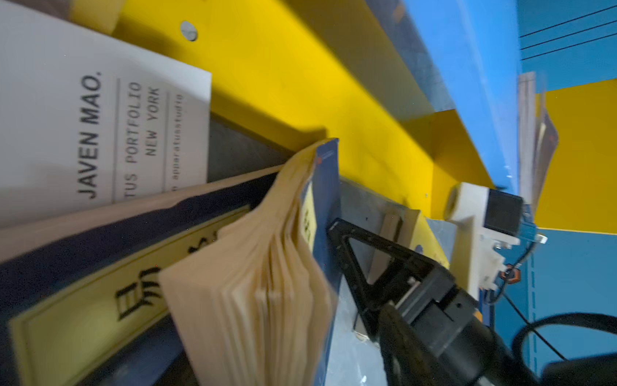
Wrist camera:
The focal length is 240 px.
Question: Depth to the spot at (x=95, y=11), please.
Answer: ~80 millimetres

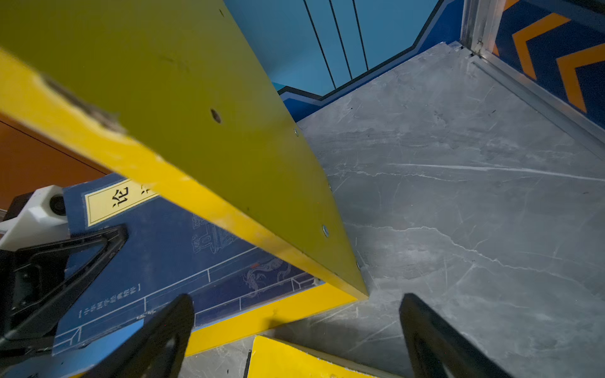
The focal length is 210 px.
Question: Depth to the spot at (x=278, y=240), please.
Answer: ~97 millimetres

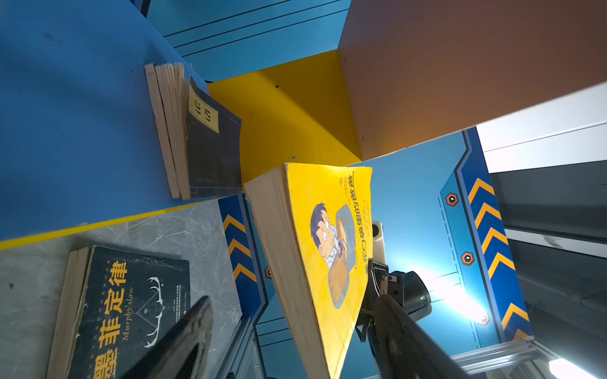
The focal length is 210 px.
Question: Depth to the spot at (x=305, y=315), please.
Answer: ~139 millimetres

